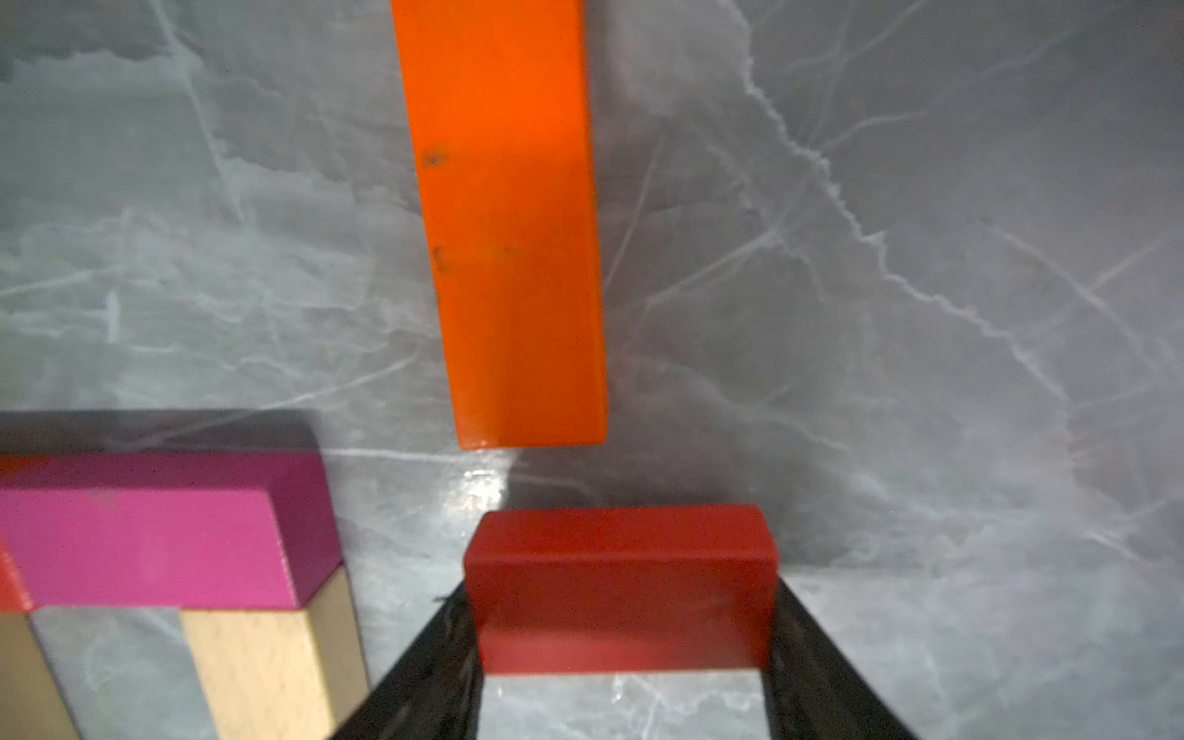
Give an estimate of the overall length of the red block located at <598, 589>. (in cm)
6
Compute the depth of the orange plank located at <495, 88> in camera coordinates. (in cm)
7
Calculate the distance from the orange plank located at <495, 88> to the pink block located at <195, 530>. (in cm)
10
